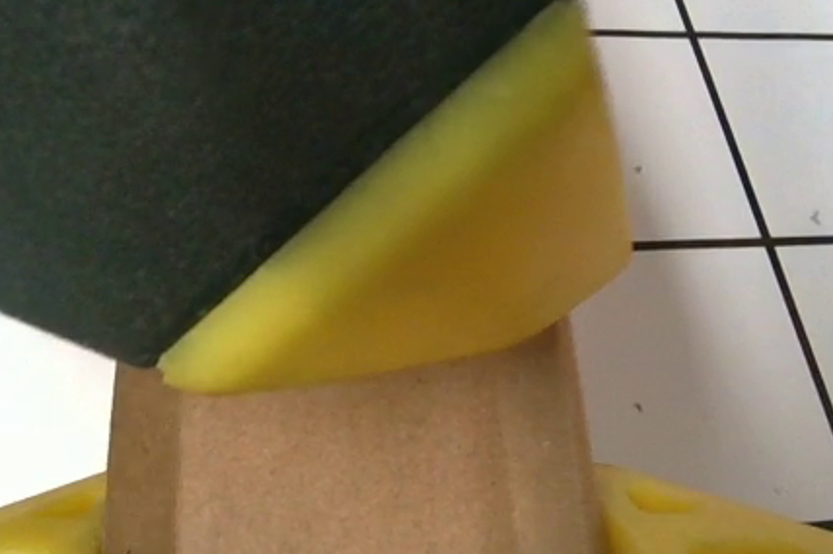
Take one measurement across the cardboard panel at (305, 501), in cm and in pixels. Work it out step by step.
Actual size ≈ 4.6 cm
Opposite edges: (108, 501), (596, 501)
Apparent size = 596 − 108 = 488 px
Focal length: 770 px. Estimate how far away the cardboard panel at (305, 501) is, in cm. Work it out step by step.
Depth = focal length × actual size ÷ apparent size = 770 × 4.6 ÷ 488 = 7.3 cm
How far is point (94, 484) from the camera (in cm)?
8.5
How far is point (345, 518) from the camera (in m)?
0.07
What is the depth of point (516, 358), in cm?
7.7
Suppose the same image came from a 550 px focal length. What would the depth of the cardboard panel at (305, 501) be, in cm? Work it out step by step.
Depth = focal length × actual size ÷ apparent size = 550 × 4.6 ÷ 488 = 5.2 cm
